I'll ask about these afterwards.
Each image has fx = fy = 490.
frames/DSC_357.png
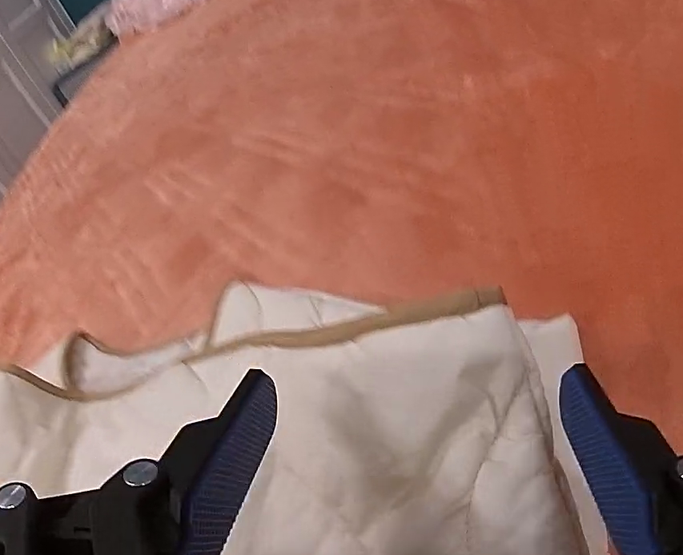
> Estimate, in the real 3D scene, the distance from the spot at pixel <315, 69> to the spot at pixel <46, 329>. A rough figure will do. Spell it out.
Four hundred two millimetres.
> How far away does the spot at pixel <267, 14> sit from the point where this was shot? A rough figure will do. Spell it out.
Seven hundred sixty-one millimetres.
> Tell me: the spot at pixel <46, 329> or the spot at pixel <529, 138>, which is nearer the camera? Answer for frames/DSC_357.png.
The spot at pixel <529, 138>.
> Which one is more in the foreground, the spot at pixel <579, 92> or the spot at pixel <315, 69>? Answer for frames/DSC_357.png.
The spot at pixel <579, 92>.
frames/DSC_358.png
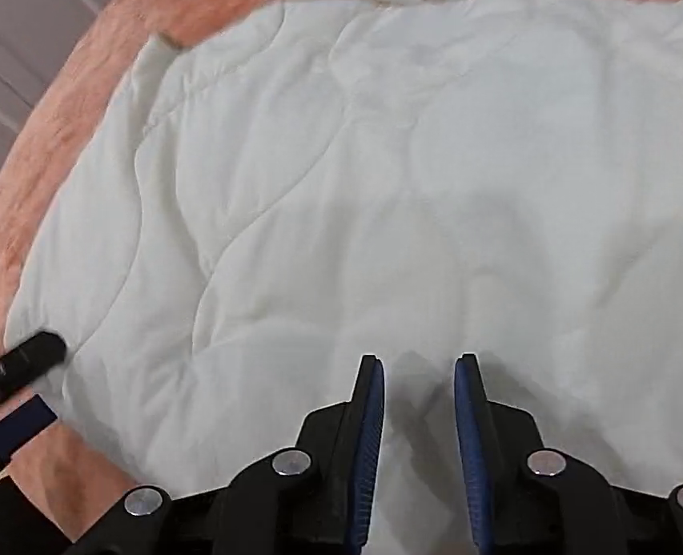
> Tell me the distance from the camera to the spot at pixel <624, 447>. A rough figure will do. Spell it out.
One hundred thirteen millimetres.
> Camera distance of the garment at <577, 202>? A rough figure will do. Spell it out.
One hundred forty-one millimetres.
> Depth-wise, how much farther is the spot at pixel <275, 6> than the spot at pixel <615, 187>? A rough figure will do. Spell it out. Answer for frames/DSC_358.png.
One hundred nine millimetres.
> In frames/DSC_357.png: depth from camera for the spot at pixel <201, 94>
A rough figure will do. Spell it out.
Six hundred twenty-eight millimetres.
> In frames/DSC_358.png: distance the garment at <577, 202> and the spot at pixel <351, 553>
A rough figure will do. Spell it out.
One hundred twenty-three millimetres.
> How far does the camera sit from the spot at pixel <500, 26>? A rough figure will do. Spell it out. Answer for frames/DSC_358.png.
One hundred eighty-seven millimetres.
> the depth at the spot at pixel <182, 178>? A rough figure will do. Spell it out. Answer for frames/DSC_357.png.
Four hundred eighty-five millimetres.
